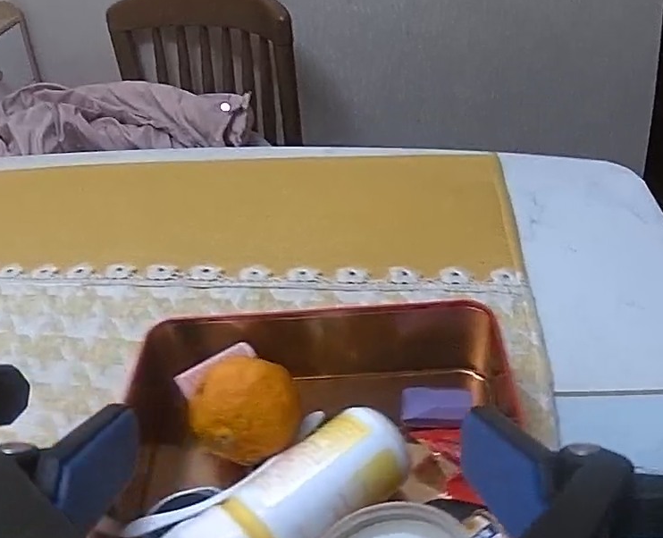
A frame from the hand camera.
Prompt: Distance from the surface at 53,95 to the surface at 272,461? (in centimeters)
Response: 103.6 cm

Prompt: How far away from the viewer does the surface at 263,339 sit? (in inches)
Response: 14.0 in

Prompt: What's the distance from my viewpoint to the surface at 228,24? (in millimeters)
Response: 1114 mm

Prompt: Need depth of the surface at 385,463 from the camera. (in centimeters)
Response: 28.6 cm

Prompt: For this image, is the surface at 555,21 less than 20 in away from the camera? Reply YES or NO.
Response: NO

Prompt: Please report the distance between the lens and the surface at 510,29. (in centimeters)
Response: 117.3 cm

